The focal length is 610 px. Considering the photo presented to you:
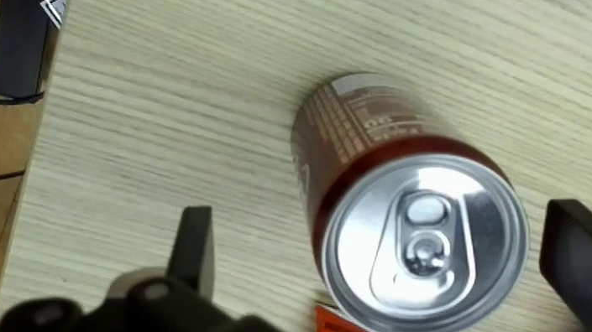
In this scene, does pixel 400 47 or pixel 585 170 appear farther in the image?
pixel 585 170

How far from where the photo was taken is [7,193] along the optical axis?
103.4cm

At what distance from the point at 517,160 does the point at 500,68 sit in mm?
42

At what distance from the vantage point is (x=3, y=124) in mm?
987

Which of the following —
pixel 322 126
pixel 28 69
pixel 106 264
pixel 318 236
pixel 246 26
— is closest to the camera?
pixel 318 236

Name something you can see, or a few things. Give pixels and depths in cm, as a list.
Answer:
- Dr Pepper can (404, 208): 15.8 cm

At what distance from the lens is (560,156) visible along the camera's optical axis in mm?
270

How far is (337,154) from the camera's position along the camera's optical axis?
17.4 cm

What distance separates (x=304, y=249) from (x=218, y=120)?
0.071m

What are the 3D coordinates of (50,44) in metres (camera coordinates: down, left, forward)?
(-0.187, 0.377, 0.920)

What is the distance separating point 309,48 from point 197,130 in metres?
0.057

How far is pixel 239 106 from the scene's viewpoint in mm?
252

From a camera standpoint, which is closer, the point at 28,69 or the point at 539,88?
the point at 539,88

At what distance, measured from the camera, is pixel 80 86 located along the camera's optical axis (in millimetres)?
244

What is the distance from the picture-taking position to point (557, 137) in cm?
26.7

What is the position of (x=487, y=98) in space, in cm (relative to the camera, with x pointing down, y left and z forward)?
(-2.8, -7.9, 25.9)

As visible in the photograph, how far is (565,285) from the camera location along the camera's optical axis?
0.154 m
